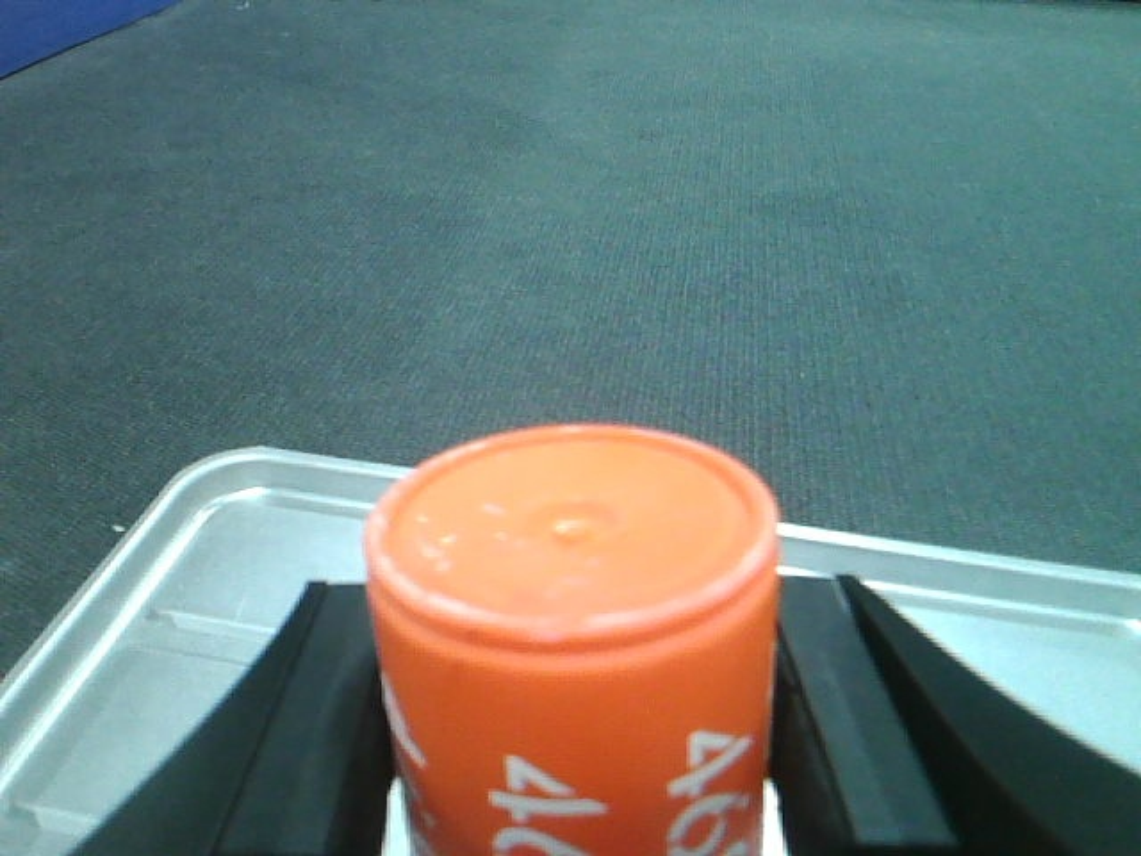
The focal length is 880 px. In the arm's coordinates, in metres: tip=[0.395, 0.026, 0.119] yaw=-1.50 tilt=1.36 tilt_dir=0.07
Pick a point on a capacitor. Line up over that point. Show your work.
Capacitor: at (571, 591)
Where the gripper would land: (570, 617)
Error right in the image: about -0.001 m
Error up in the image: about -0.029 m (measured in the arm's xy plane; from this camera angle, the point appears above the landing spot)
Image right, in the arm's axes = (cos(yaw), sin(yaw)) = (cos(-1.50), sin(-1.50)) = (0.071, -0.997)
Image up, in the arm's axes = (-sin(yaw), cos(yaw)) = (0.997, 0.071)
Move = error right * image right + error up * image up = -0.001 * (0.071, -0.997) + (-0.029) * (0.997, 0.071) = (-0.029, -0.001) m
Goal = tip + move = (0.395, 0.026) + (-0.029, -0.001) = (0.366, 0.025) m
Distance to move = sqrt((-0.029)^2 + (-0.001)^2) = 0.029 m
Already lined up (within 0.02 m)? 0.029 >= 0.02, so no
